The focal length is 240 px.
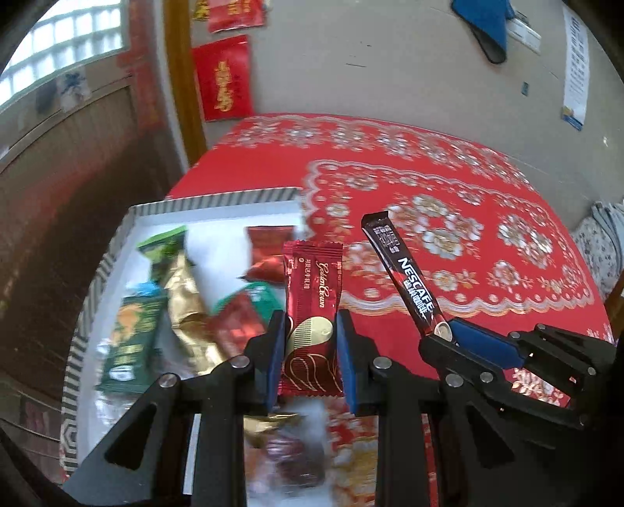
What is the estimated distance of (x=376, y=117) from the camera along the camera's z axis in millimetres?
577

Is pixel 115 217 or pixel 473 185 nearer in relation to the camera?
pixel 473 185

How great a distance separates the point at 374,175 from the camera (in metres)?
0.358

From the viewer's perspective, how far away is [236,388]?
0.067m

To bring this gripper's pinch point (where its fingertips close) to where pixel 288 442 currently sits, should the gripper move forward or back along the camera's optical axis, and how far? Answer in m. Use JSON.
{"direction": "back", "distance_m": 0.022}

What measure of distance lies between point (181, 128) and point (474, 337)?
2.478 ft

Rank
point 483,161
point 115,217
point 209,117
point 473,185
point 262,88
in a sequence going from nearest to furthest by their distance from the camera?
point 473,185 < point 115,217 < point 483,161 < point 262,88 < point 209,117

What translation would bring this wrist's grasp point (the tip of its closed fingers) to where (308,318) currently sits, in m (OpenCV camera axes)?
(0.000, -0.004, -0.015)

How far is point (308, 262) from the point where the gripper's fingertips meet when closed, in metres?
0.032

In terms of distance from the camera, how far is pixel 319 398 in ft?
0.501

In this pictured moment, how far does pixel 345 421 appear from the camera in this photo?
5.66 inches

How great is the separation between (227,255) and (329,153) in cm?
27.6

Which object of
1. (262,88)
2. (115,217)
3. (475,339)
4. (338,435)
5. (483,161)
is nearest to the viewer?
(475,339)

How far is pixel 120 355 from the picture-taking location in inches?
4.57

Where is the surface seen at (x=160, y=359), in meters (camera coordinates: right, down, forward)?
(-0.106, 0.073, 0.136)

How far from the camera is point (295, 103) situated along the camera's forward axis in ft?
1.870

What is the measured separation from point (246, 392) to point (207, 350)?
3.84 inches

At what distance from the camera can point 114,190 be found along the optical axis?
38.5cm

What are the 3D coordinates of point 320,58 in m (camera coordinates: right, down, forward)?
(0.030, -0.517, 0.466)

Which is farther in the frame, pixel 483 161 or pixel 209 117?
pixel 209 117

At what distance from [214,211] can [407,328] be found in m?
0.243

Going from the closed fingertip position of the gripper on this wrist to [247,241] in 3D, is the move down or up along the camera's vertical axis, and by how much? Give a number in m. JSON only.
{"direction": "up", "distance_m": 0.051}

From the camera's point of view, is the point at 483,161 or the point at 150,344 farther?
the point at 483,161

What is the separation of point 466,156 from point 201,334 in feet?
2.110

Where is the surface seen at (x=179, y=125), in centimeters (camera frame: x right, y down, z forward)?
(-36.7, -37.3, 53.2)

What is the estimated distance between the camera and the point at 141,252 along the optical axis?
207 mm
